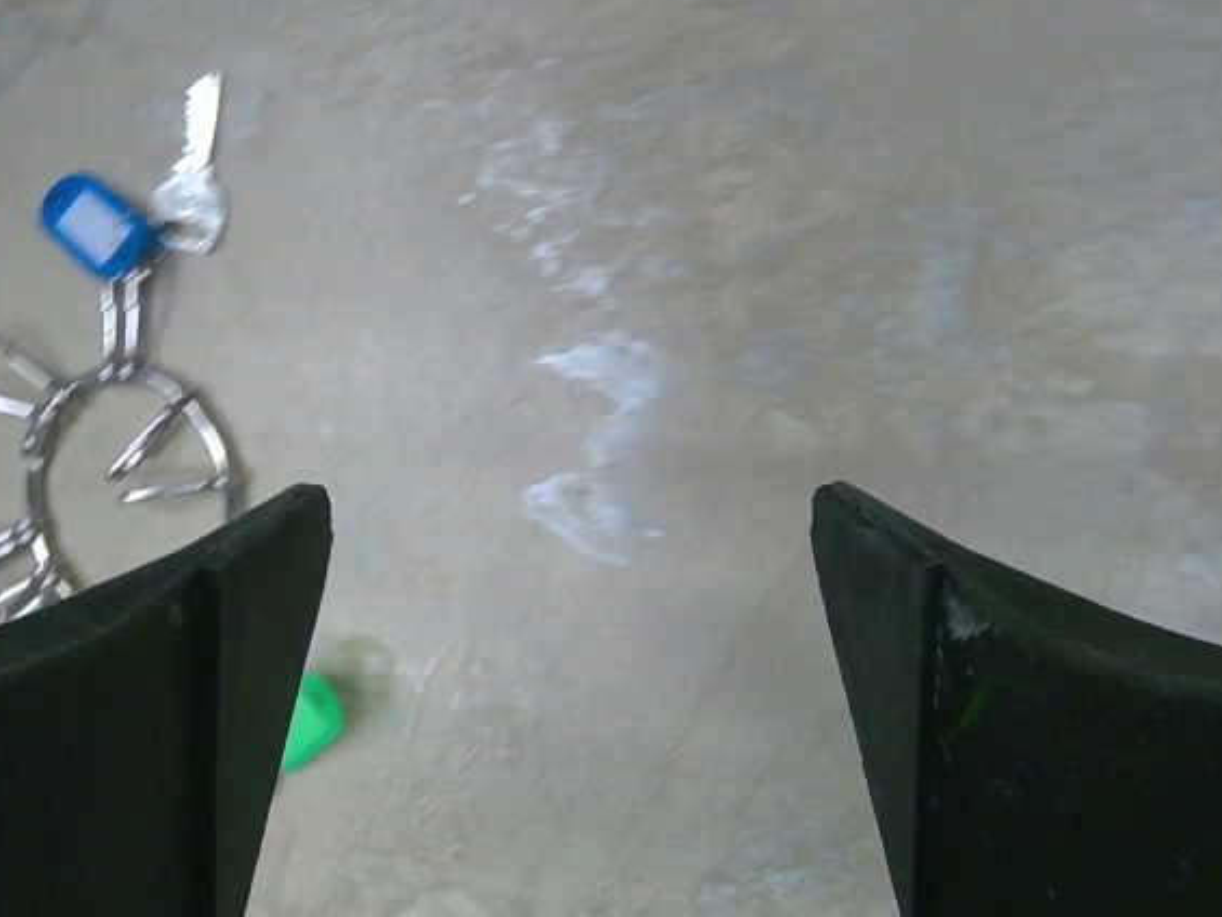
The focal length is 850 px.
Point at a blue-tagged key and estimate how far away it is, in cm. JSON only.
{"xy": [89, 219], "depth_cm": 25.9}
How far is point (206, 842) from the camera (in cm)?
9.9
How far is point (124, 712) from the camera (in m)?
0.081
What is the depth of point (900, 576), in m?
0.109
